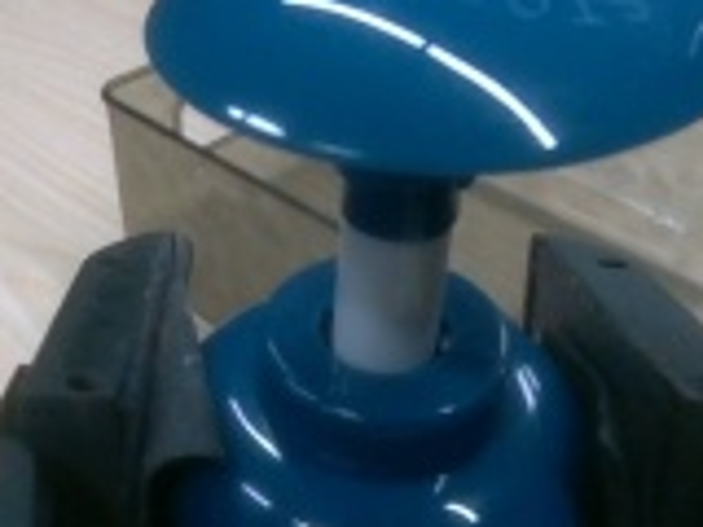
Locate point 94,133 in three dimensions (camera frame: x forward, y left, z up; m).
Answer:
(0.433, 0.119, 0.060)

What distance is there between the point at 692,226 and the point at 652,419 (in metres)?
0.313

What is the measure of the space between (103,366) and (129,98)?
0.869ft

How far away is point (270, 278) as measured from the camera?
29.6cm

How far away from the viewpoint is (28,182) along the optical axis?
1.311ft

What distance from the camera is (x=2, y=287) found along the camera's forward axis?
349 mm

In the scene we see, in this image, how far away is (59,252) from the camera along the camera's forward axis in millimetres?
365

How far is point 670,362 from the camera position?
78mm

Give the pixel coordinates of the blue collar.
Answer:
[384,489]

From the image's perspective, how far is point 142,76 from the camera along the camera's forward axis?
0.326 metres

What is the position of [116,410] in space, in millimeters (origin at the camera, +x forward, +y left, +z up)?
(70, 18, -11)

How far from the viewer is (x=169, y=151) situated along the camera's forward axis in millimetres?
298

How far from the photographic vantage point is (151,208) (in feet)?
1.063
